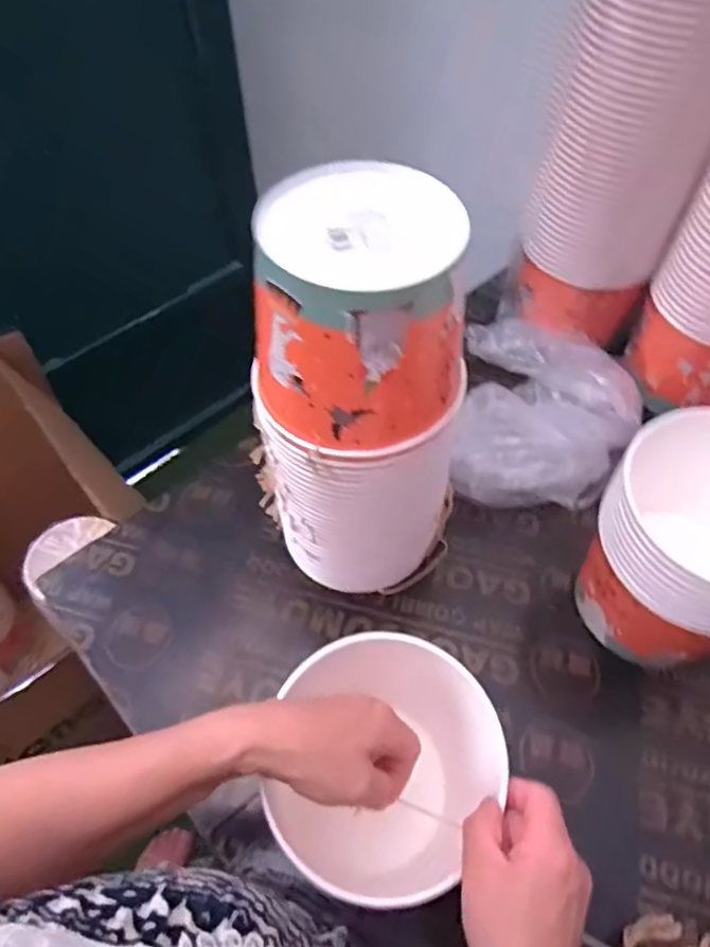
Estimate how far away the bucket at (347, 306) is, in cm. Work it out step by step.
Opposite edges: (361, 160), (361, 452)
Real span ≈ 20.1 cm
Span in pixels = 452 - 160 = 292 px
Focal length ≈ 620 px
Depth = focal length * real span / span in pixels = 620 * 20.1 / 292 = 42.7 cm
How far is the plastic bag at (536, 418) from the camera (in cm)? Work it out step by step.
Opposite edges: (519, 319), (519, 507)
Real span ≈ 21.4 cm
Span in pixels = 507 - 319 = 188 px
Depth = focal length * real span / span in pixels = 620 * 21.4 / 188 = 70.6 cm
